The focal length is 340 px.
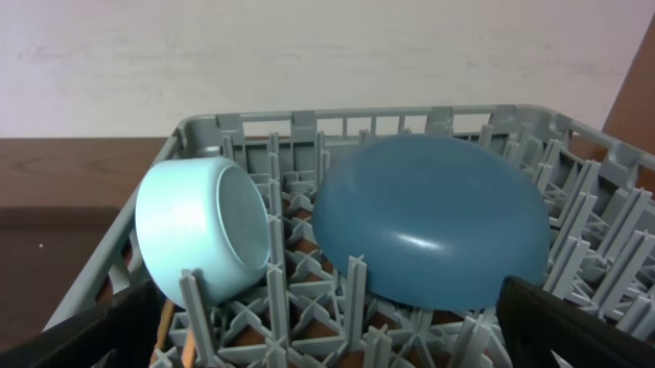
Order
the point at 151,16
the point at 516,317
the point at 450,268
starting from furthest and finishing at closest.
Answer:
1. the point at 151,16
2. the point at 450,268
3. the point at 516,317

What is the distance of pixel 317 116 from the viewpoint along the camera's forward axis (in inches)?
17.72

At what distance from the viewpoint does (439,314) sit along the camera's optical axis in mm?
270

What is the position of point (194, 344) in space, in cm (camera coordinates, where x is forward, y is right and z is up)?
(22.8, -9.0, -10.9)

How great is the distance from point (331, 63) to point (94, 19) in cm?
37.2

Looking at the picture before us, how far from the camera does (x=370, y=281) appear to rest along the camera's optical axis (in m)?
0.236

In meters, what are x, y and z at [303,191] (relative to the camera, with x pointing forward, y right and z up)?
(0.434, -0.031, -0.009)

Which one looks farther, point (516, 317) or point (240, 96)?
point (240, 96)

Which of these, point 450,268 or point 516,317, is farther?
point 450,268

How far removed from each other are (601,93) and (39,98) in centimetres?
98.5

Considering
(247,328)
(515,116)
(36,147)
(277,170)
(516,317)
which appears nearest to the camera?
(516,317)

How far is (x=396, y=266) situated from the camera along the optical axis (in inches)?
8.80

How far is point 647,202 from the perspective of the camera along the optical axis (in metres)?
0.314

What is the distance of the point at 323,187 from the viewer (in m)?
0.291

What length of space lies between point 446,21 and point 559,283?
432 mm

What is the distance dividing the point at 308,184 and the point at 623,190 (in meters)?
0.338

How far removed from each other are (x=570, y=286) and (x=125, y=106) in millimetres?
669

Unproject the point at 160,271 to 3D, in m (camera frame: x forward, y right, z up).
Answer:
(0.212, -0.105, -0.055)

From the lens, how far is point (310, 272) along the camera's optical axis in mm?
315

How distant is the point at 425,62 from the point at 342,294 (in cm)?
43.0

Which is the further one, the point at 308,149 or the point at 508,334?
the point at 308,149

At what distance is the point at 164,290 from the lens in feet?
0.714

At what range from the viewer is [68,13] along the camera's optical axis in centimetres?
50.8
